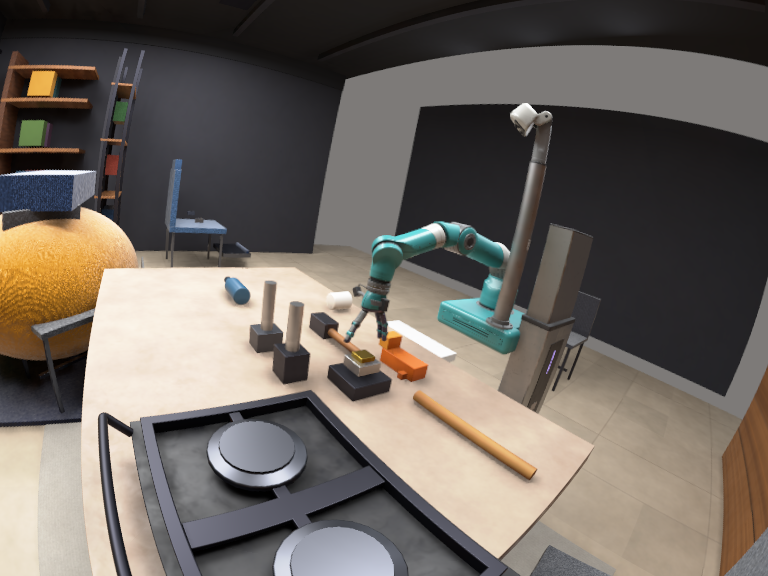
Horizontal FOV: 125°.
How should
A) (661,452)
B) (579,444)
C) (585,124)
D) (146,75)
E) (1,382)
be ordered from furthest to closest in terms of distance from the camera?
(585,124), (146,75), (661,452), (1,382), (579,444)

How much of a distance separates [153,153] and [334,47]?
286.4 cm

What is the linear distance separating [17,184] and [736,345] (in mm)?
6522

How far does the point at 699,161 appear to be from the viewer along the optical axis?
2.984m

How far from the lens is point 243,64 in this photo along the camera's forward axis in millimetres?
4141

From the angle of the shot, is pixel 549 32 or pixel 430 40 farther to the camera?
pixel 430 40

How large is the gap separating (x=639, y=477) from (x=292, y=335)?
7.224ft

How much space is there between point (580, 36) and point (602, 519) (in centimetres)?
373.0

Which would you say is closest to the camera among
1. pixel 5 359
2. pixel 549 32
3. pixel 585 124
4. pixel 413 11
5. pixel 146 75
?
pixel 5 359

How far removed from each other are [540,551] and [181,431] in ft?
4.736

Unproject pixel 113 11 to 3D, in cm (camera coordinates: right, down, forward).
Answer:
(-331.2, -338.6, 240.8)

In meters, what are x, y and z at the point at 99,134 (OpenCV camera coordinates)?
(-3.727, -2.011, 3.227)

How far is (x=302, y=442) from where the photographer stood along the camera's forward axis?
0.487m

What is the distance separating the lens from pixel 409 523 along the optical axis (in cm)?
39.6

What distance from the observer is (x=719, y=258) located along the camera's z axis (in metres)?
2.909

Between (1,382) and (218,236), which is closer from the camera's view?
(1,382)

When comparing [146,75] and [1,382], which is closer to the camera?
[1,382]

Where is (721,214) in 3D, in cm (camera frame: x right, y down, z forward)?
(416.4, -90.7, 284.2)

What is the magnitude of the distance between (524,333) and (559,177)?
4.546 m

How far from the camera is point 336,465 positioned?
0.484 metres

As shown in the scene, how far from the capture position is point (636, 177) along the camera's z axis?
3.711 m

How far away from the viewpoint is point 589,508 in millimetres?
1325

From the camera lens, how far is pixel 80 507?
2.548 feet
